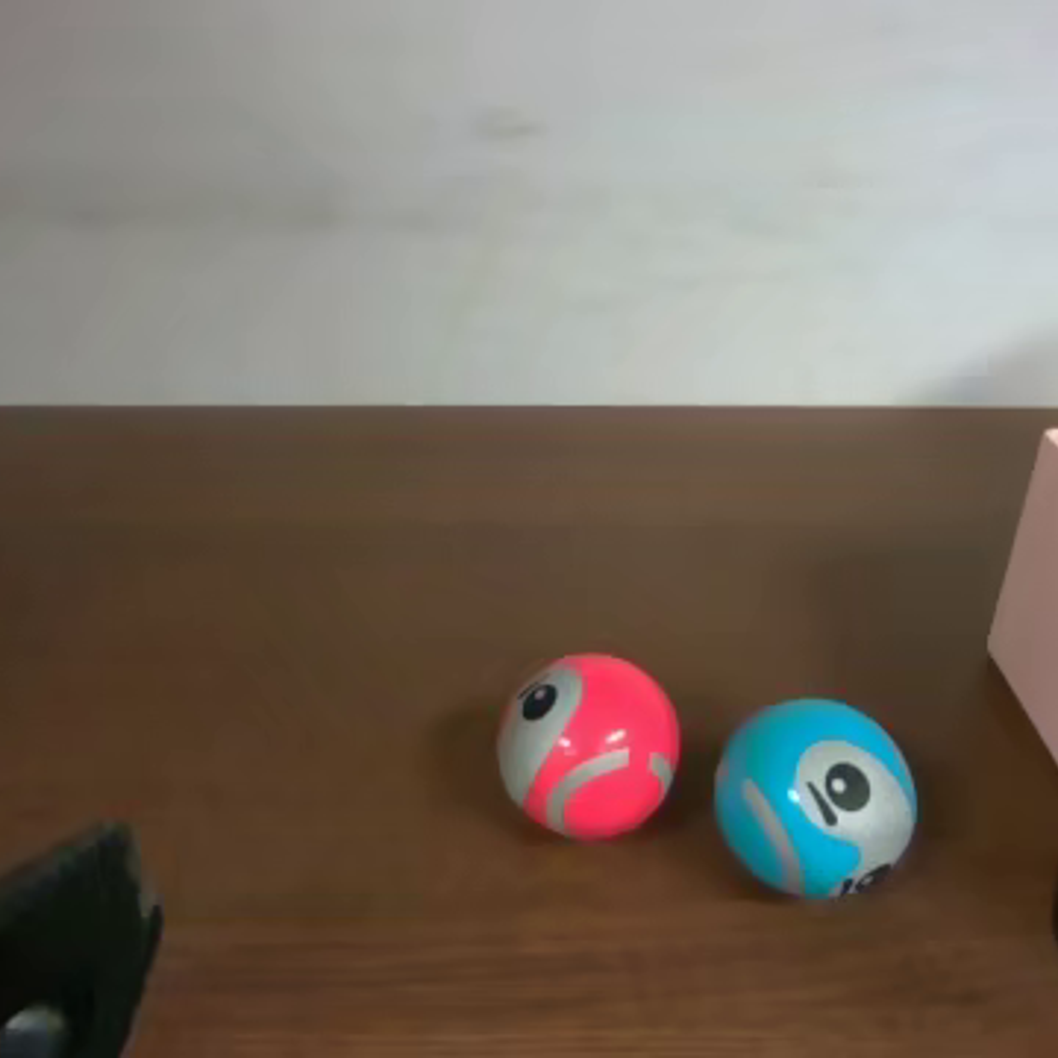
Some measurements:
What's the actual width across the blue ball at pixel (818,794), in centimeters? 5.7 cm.
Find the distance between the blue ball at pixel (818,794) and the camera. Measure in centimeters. 26.6 cm.
